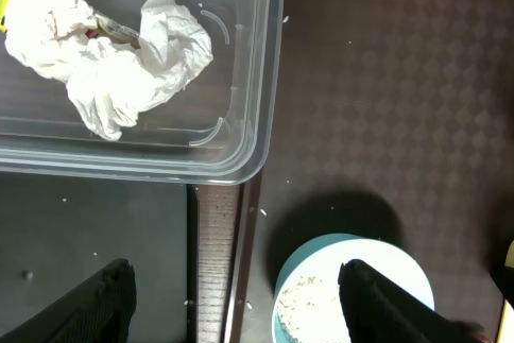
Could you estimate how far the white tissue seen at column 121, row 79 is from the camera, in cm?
Around 19.6 cm
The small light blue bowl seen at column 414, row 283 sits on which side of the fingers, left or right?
Right
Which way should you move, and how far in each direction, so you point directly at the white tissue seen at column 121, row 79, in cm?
Left by 6.5 cm, then up by 2.5 cm
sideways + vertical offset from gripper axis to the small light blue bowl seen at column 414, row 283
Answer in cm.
Right by 13.1 cm, then down by 12.1 cm
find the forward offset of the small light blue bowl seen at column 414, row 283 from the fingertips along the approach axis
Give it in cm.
Around 11.3 cm
